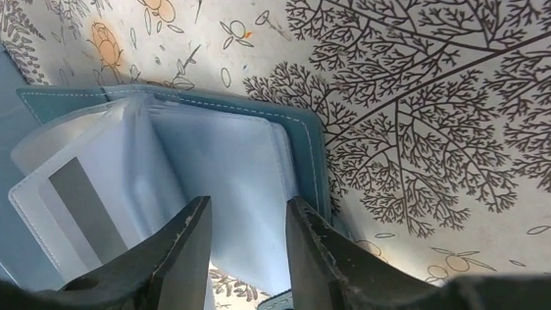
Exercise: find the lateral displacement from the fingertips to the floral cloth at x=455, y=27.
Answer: The lateral move that lines the hand up with the floral cloth at x=455, y=27 is 45 millimeters right.
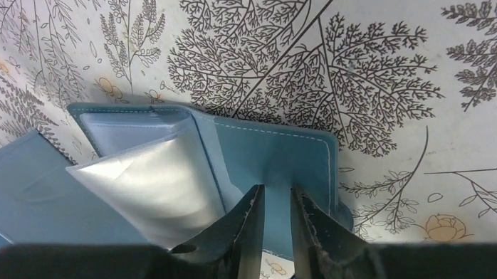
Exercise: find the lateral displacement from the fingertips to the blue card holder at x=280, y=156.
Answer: The lateral move that lines the hand up with the blue card holder at x=280, y=156 is 2 millimeters right.
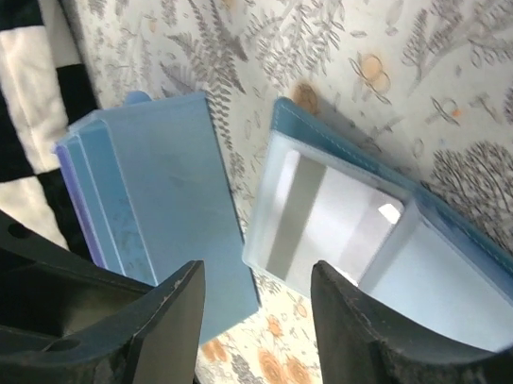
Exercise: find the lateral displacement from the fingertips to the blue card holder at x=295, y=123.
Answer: The lateral move that lines the hand up with the blue card holder at x=295, y=123 is 17 millimeters right.
